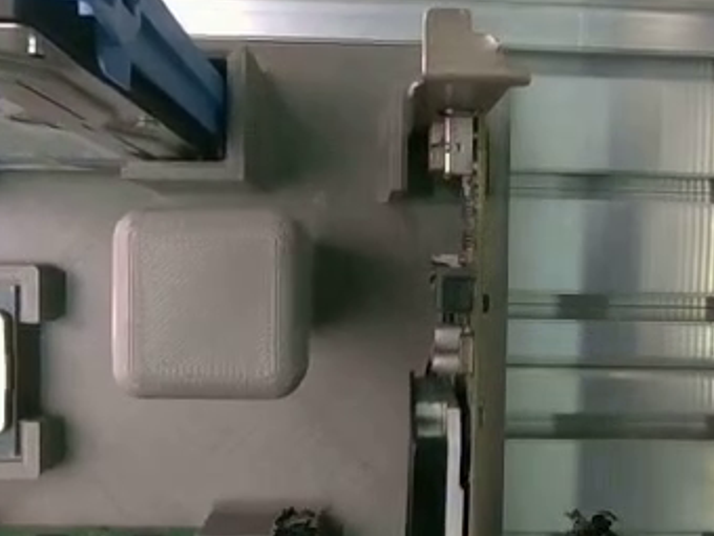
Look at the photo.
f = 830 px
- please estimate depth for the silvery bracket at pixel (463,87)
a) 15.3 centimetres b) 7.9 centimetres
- a) 15.3 centimetres
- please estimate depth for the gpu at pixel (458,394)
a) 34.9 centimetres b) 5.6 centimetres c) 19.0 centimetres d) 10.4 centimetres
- c) 19.0 centimetres
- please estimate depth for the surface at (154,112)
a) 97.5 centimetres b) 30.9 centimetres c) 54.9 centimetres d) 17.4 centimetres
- d) 17.4 centimetres
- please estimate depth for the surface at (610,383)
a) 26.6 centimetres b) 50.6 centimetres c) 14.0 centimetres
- a) 26.6 centimetres
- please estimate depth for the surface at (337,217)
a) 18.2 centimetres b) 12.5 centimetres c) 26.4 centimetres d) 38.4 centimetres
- c) 26.4 centimetres
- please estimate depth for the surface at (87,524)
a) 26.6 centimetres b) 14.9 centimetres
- a) 26.6 centimetres
